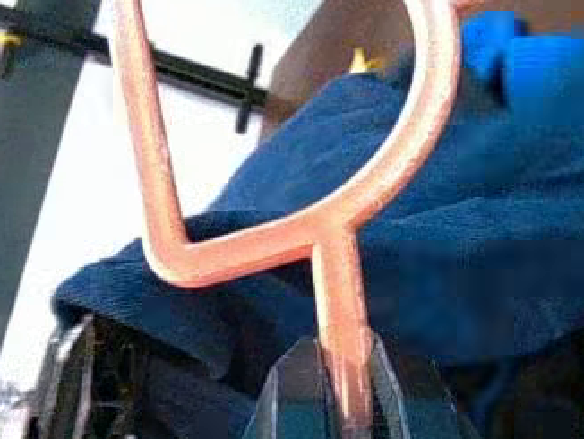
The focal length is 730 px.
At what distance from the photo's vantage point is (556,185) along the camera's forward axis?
22.2cm

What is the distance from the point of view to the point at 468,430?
0.08m

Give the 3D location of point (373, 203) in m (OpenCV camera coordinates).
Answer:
(0.012, -0.002, 0.112)

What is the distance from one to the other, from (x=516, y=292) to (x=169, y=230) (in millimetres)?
133

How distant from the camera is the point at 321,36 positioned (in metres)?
0.84

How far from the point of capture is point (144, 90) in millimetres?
124

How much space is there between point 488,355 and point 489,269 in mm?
30

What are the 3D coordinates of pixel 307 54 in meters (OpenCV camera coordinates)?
(0.016, -0.196, 0.879)

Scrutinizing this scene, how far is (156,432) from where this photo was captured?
21.7 cm

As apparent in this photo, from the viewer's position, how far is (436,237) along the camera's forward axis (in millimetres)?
211

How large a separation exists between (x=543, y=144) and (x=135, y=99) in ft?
0.49

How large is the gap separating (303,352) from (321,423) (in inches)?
0.65

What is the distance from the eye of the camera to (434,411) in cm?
8.4

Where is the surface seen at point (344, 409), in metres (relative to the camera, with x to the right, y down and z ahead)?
(0.007, 0.026, 0.098)

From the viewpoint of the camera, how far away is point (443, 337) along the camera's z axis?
8.66 inches

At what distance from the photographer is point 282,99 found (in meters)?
0.95
